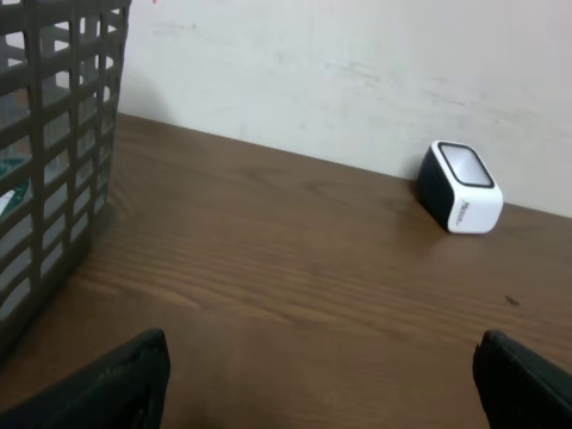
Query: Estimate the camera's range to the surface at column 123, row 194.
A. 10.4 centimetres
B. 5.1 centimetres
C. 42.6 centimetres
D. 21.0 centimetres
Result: C. 42.6 centimetres
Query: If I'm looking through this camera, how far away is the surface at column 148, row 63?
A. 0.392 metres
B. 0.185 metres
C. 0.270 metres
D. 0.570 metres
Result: D. 0.570 metres
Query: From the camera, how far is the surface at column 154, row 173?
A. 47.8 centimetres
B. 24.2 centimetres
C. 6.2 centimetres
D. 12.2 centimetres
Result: A. 47.8 centimetres
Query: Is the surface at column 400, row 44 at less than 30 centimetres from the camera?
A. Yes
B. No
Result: B. No
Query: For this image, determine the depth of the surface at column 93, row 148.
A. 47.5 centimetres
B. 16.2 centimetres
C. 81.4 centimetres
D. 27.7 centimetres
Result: D. 27.7 centimetres
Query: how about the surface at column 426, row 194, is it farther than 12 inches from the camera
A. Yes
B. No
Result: A. Yes
